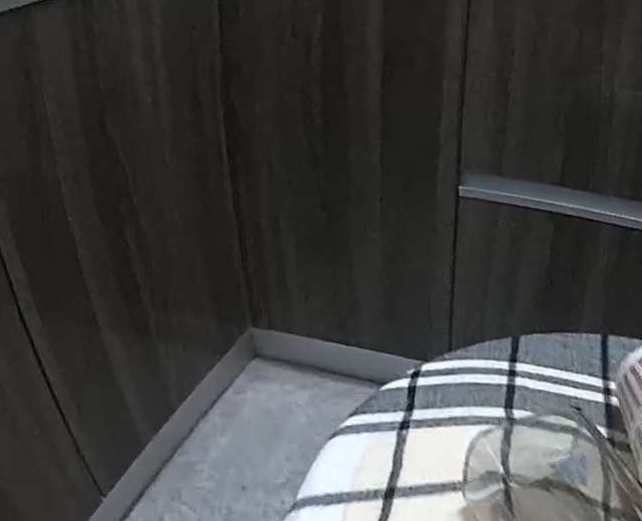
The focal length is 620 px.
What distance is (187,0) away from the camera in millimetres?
814

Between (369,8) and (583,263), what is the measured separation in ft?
1.499

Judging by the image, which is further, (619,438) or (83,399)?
(83,399)

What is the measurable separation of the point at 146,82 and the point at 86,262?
244 mm

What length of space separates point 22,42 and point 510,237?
67.5 cm

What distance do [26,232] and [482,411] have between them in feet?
1.813

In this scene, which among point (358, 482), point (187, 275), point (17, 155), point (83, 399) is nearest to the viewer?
point (358, 482)

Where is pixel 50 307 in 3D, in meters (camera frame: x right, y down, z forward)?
(-0.334, 0.039, 0.701)

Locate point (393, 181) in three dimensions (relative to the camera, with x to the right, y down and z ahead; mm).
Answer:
(100, -114, 876)

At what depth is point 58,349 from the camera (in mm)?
718

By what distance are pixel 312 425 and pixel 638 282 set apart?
0.586 metres

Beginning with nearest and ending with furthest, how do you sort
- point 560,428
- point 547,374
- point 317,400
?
point 560,428 < point 547,374 < point 317,400

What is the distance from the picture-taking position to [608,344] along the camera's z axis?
0.392 meters

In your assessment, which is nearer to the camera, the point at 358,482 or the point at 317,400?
the point at 358,482

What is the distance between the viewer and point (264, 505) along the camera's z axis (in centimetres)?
88.8

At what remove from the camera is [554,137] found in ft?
2.419

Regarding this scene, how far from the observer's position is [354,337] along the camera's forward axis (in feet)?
3.423

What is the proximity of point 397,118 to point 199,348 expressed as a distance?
48.3cm

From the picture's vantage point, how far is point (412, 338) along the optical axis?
98.8 cm

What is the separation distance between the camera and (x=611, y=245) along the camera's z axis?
753 millimetres

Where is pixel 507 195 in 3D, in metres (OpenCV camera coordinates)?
(0.245, -0.093, 0.799)

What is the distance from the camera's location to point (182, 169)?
89.3 centimetres

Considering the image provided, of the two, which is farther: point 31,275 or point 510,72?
point 510,72
